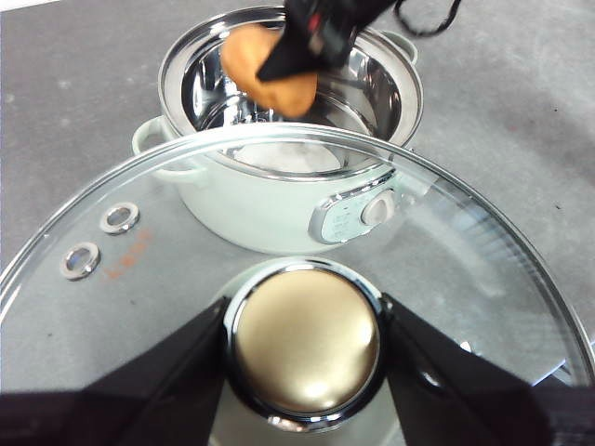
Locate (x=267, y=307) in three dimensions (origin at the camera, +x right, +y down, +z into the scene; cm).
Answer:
(-1.0, 2.2, 10.9)

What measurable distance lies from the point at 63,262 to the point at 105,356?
0.359ft

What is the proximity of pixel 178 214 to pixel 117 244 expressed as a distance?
68 mm

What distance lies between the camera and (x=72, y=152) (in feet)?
1.621

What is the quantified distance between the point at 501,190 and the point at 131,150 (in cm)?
44.7

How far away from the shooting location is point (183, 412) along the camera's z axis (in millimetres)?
89

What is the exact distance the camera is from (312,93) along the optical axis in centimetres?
37.1

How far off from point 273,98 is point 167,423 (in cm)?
32.4

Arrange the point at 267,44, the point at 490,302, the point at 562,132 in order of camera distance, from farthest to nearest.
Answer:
the point at 562,132
the point at 490,302
the point at 267,44

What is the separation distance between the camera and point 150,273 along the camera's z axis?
41.7 centimetres

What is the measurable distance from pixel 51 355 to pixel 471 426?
39.3 cm

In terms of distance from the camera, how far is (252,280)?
115 mm

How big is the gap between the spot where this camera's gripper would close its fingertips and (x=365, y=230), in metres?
0.273

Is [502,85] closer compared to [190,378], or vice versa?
[190,378]

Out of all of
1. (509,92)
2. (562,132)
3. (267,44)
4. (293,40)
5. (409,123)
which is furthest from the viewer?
(509,92)

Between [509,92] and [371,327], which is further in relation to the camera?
[509,92]

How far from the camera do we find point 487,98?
61.0 centimetres

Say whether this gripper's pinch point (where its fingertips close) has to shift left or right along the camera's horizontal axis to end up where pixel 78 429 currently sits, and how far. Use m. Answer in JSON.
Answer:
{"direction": "left", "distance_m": 0.029}

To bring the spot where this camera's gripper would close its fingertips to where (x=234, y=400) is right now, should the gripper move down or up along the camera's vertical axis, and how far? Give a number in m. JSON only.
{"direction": "down", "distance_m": 0.021}

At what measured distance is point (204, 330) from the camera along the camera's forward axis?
0.343 feet

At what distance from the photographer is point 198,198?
383 mm

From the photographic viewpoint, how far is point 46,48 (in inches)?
23.36

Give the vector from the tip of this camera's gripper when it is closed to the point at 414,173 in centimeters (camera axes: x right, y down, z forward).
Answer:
(5.1, -5.0, 6.3)

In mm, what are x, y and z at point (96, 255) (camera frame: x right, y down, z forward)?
(-208, 32, 423)

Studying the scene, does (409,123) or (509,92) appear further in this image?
(509,92)

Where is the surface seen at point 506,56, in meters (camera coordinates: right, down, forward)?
(0.320, -0.266, 0.673)

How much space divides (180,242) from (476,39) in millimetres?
578
